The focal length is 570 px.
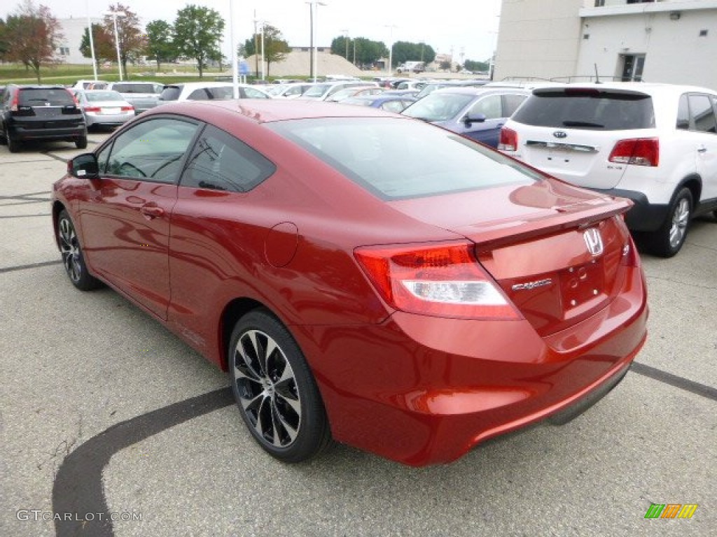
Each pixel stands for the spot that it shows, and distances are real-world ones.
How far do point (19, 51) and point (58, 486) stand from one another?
1993 inches

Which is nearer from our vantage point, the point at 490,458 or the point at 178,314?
the point at 490,458

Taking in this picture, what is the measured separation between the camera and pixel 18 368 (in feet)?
11.1

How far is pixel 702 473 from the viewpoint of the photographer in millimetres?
2508

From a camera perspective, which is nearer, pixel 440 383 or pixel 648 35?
pixel 440 383

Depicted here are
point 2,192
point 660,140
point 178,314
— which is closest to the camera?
point 178,314

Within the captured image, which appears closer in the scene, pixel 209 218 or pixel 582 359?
pixel 582 359

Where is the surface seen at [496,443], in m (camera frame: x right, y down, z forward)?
(0.48, 0.61, 1.98)

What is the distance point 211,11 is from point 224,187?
200ft

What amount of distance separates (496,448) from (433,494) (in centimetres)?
44

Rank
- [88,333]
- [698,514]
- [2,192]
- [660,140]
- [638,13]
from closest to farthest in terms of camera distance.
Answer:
[698,514] → [88,333] → [660,140] → [2,192] → [638,13]

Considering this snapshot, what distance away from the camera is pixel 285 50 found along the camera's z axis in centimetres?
7088

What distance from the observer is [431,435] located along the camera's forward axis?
188 cm

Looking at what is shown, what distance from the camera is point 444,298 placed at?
6.18ft

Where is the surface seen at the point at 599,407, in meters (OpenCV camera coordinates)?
(1.27, 0.74, 3.01)

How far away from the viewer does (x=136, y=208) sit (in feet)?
10.8

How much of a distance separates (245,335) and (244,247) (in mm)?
422

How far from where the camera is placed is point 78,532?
215 cm

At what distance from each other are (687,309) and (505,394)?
10.5ft

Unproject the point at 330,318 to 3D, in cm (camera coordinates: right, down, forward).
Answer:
(-10, 18, 204)

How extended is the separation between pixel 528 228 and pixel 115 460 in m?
2.05

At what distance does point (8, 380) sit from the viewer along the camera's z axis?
3244mm

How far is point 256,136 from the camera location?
2658 millimetres
